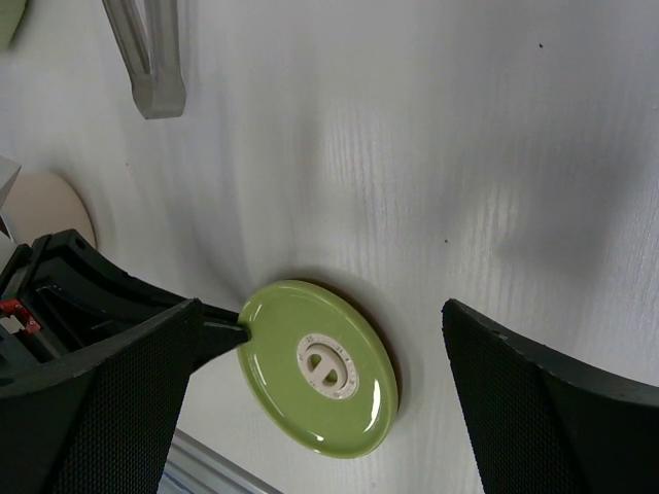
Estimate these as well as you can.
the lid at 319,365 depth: 0.242 m
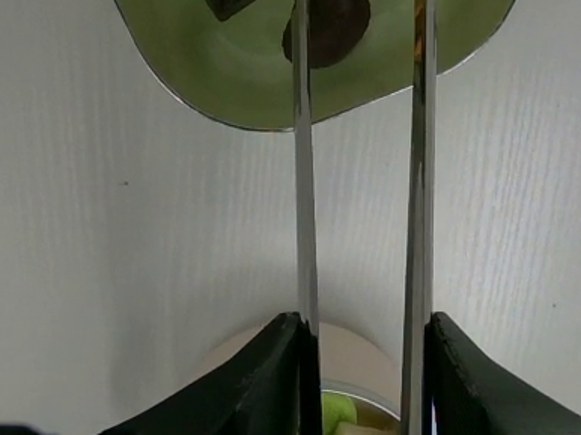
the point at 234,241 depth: 0.269 m
